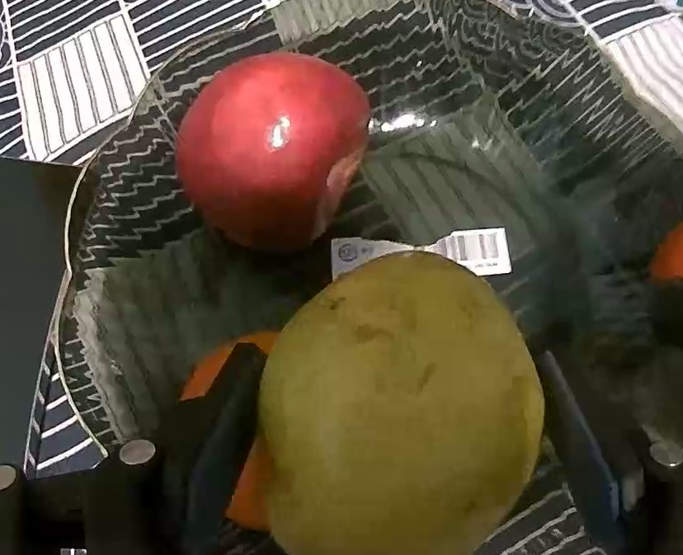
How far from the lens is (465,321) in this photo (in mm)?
94

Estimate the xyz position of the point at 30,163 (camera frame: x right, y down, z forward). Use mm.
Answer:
(-155, -50, 211)

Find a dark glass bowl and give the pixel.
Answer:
[487, 60]

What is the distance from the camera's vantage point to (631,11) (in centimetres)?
22.6

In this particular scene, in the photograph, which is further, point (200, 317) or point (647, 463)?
point (200, 317)

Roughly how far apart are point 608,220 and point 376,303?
0.157 metres

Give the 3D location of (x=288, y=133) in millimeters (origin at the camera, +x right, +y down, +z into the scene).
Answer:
(-17, -45, 156)

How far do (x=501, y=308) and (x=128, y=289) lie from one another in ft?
0.516

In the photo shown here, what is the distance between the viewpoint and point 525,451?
0.087 meters

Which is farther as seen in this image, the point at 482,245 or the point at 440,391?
the point at 482,245

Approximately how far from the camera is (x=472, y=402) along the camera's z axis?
0.275 ft

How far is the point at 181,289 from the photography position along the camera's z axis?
205 millimetres

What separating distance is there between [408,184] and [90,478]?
178mm

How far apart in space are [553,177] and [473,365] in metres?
0.159

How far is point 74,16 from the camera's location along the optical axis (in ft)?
0.770

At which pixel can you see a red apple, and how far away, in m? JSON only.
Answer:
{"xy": [272, 151], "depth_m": 0.156}

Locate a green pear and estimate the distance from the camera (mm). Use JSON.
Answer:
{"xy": [404, 415], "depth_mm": 81}

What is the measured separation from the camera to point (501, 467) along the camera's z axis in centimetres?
8.2

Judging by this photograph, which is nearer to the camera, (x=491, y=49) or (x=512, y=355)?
(x=512, y=355)

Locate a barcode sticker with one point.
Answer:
[462, 246]

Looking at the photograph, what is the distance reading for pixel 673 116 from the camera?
212 millimetres
